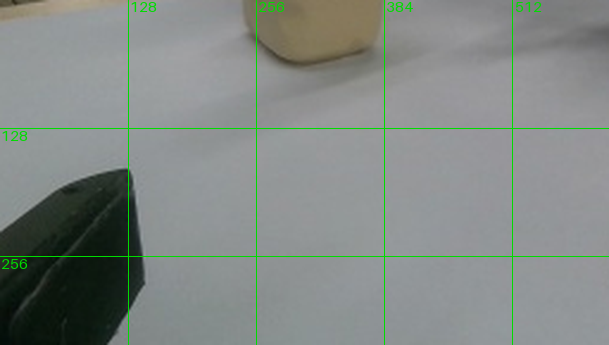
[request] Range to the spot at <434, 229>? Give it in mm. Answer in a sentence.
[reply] The spot at <434, 229> lies at roughly 227mm from the camera.
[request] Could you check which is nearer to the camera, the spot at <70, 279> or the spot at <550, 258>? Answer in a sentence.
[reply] In the comparison between the spot at <70, 279> and the spot at <550, 258>, the closer to the camera is the spot at <70, 279>.
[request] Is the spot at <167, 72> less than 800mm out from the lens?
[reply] Yes
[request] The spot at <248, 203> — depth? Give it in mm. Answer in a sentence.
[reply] In this image, the depth of the spot at <248, 203> is roughly 238mm.
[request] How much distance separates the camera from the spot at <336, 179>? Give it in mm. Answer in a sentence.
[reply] Along the camera's viewing axis, the spot at <336, 179> is 253mm out.
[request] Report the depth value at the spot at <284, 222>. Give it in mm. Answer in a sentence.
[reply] The spot at <284, 222> appears at a camera distance of 228mm.
